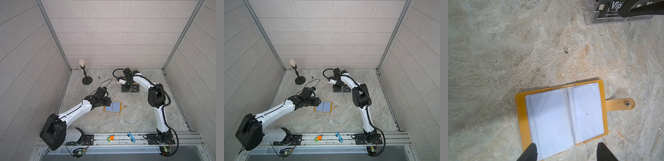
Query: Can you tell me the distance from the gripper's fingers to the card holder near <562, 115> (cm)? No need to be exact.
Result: 9
